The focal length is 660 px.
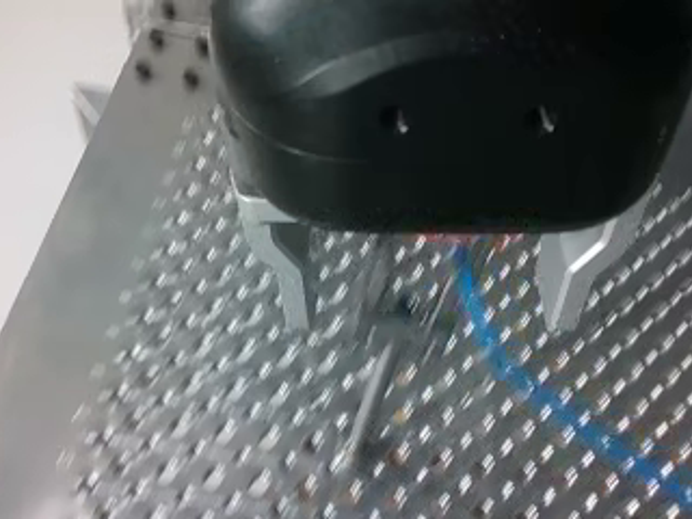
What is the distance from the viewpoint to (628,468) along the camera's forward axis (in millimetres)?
307

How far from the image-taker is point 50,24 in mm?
481

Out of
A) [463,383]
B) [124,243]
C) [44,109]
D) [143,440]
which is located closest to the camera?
[143,440]

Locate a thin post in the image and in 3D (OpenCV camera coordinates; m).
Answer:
(375,383), at (0.011, 0.045, 0.238)

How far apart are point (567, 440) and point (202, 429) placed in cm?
17.4

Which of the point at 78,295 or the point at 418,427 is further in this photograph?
the point at 78,295

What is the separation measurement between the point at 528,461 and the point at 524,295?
0.09 meters

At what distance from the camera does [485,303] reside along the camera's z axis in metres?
0.35

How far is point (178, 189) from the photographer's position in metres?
0.37

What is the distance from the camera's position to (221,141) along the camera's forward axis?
39.7 cm

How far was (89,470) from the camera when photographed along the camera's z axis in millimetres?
285

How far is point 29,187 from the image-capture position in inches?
15.27

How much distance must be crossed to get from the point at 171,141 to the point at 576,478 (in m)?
0.29

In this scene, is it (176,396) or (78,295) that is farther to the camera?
(78,295)

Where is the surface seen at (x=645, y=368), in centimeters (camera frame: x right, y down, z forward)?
(15.8, 5.8, 33.9)

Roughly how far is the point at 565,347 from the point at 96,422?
0.762ft

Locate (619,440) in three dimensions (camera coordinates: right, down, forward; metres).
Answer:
(0.135, 0.089, 0.315)

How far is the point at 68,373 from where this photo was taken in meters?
0.31
